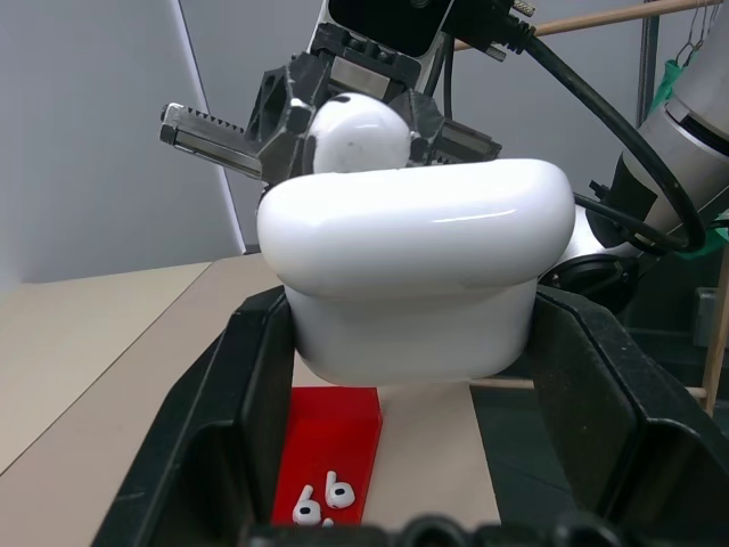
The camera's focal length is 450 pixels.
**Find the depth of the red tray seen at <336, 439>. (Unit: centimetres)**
32.9 centimetres

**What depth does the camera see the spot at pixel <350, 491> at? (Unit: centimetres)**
27.4 centimetres

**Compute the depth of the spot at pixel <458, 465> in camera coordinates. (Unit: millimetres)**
290 millimetres

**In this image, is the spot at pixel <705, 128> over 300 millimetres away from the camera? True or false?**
false

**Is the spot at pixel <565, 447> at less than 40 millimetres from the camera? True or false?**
false

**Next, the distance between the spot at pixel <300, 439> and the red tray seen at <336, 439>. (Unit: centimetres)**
2.8 centimetres

